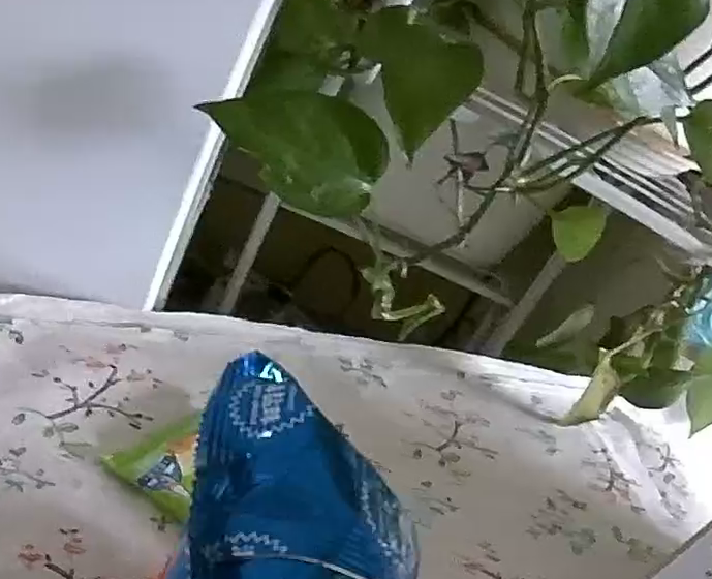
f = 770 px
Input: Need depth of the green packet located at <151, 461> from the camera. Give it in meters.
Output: 0.300 m
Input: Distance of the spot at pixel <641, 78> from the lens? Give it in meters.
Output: 0.287 m
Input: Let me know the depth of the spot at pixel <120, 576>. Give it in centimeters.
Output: 25.5 cm
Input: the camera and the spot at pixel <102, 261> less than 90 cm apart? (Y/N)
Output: Y
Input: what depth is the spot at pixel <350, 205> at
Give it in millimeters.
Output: 292 mm
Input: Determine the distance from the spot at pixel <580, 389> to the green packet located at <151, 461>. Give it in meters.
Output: 0.329 m
